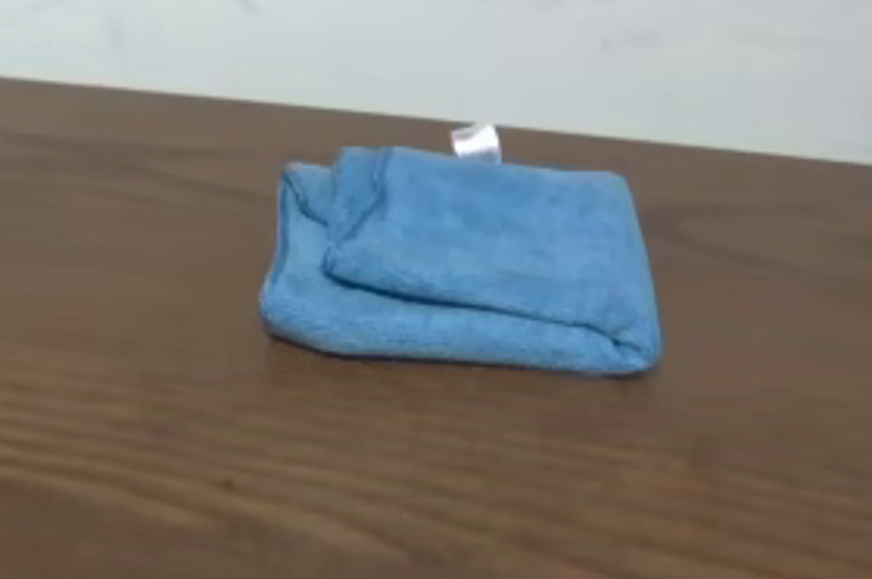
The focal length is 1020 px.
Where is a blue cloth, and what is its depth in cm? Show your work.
Location: (450, 259)
Endpoints: (279, 244), (648, 272)
Size in pixels = sqrt((648 - 279)^2 + (272 - 244)^2) = 370 px
Actual size: about 15.5 cm
Distance from the camera = focal length * actual size / size in pixels = 1020 * 15.5 / 370 = 42.7 cm
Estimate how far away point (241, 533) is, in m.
0.33
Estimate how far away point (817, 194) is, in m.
0.54
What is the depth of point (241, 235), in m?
0.49
